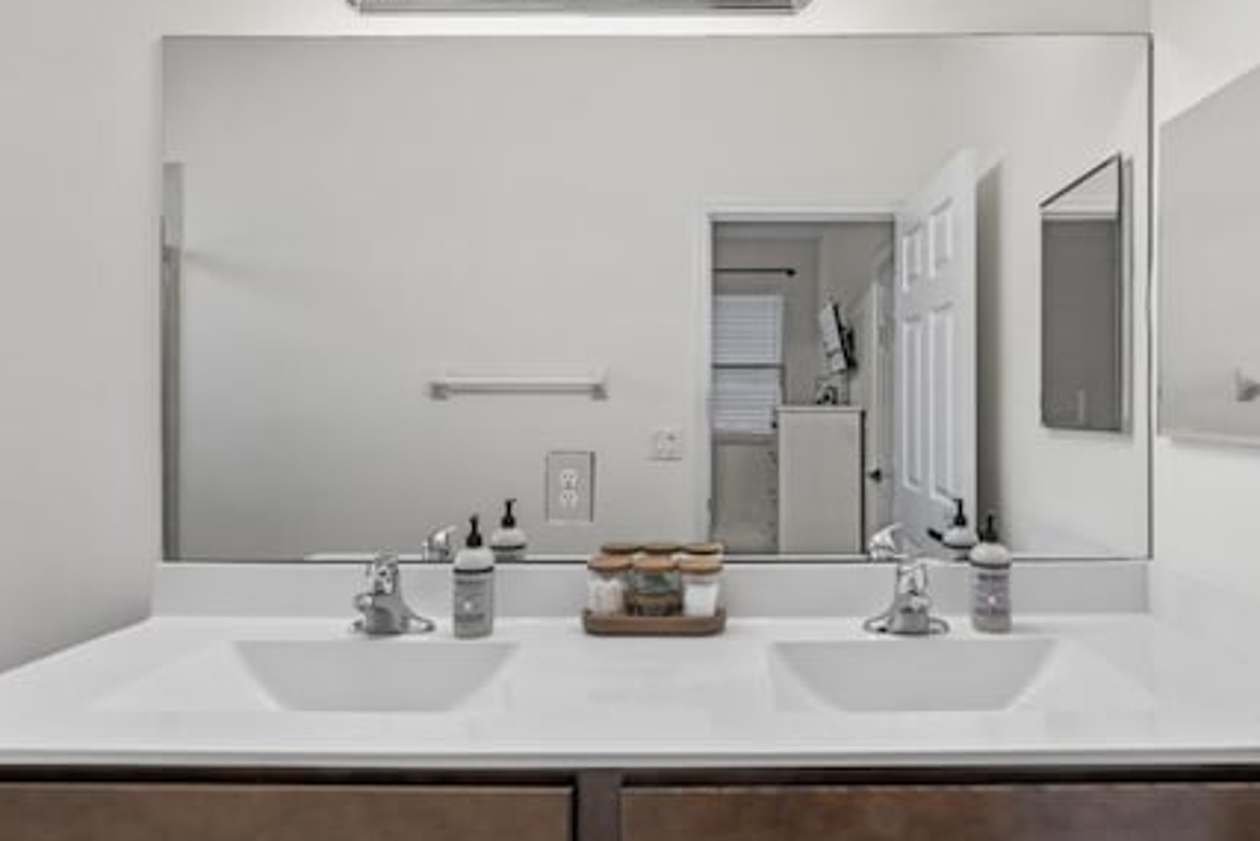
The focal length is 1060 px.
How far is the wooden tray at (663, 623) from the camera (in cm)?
162.9
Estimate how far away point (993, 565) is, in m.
1.629
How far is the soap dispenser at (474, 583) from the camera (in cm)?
159.9
